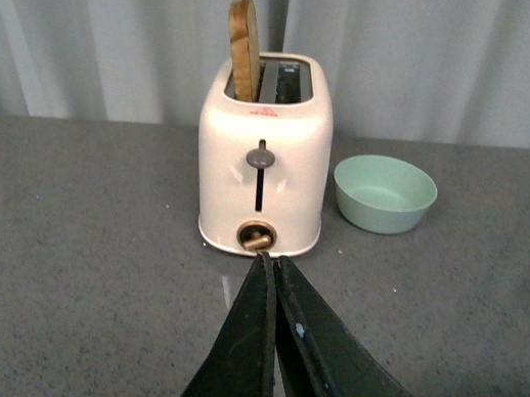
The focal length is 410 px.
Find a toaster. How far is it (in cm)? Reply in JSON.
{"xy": [264, 148], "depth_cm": 33.6}
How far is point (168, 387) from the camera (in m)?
0.313
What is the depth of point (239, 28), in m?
0.380
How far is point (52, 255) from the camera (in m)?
0.437
